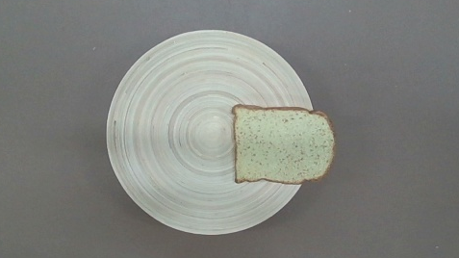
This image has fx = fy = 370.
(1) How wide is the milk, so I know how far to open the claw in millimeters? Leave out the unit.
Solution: milk not visible
